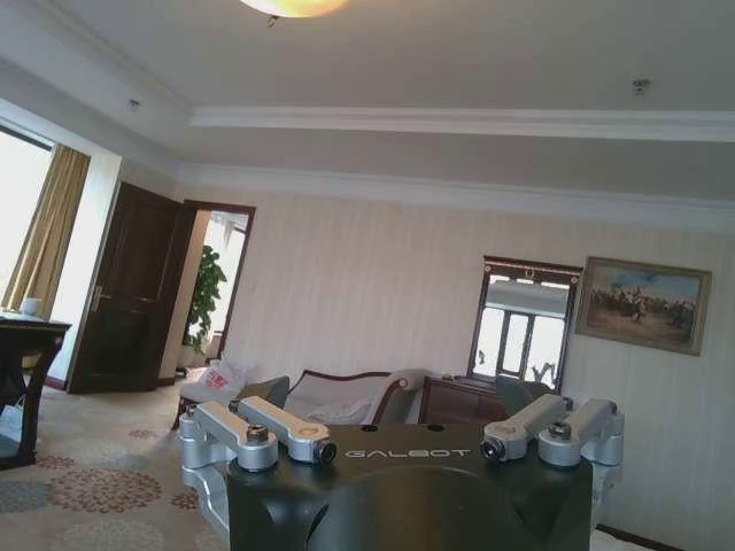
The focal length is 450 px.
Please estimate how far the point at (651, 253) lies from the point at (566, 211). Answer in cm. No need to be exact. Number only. 68
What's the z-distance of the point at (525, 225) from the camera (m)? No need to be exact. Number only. 3.68
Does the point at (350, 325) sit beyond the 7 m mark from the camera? No.
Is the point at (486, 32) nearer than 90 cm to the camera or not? No.
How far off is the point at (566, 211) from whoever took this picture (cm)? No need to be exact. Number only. 358
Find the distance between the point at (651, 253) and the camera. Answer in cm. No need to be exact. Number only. 334
